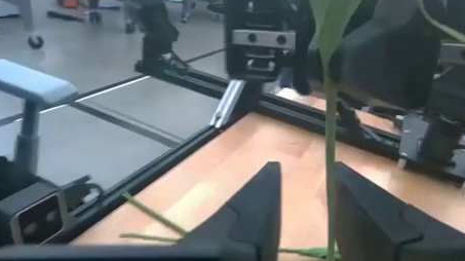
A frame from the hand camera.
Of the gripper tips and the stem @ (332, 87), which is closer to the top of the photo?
the stem @ (332, 87)

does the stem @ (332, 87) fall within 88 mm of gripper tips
yes

